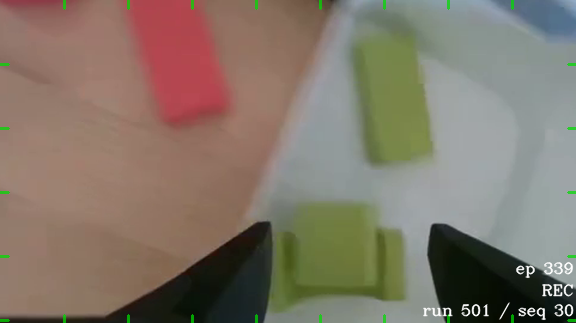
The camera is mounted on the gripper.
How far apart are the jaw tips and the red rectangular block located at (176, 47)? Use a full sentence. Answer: From the fingertips, the distance to the red rectangular block located at (176, 47) comes to 0.123 m.
